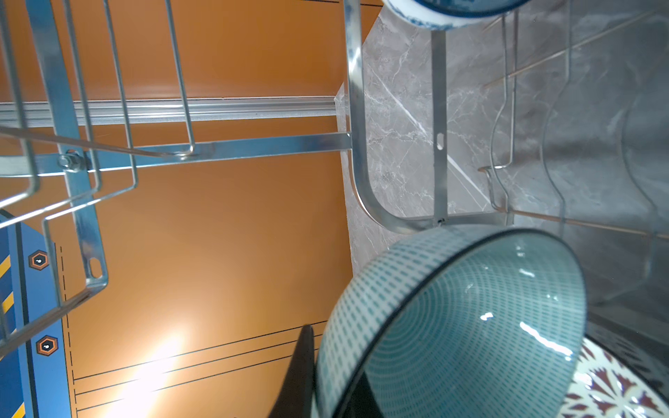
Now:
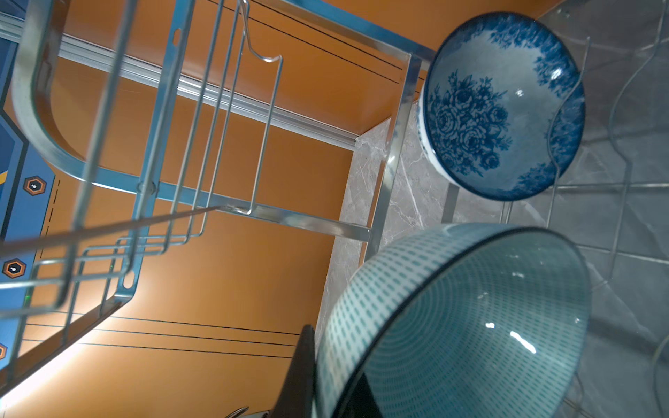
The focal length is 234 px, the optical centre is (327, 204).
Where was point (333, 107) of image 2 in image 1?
[299, 70]
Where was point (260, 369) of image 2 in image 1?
hidden
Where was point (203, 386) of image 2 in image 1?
[267, 396]
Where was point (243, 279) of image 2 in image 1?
[271, 280]
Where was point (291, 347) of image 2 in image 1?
hidden
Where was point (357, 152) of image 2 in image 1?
[340, 110]
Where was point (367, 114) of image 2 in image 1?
[335, 62]
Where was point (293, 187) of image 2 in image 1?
[289, 172]
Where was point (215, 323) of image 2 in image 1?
[258, 332]
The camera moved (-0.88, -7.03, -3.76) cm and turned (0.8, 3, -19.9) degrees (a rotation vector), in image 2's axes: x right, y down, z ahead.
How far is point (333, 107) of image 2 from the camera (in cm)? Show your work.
In image 1: (299, 70)
Lens distortion: small, but non-square pixels can throw off triangulation
Depth ≈ 62.0 cm
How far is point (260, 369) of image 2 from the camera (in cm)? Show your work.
In image 1: hidden, so can't triangulate
Depth ≈ 74.8 cm
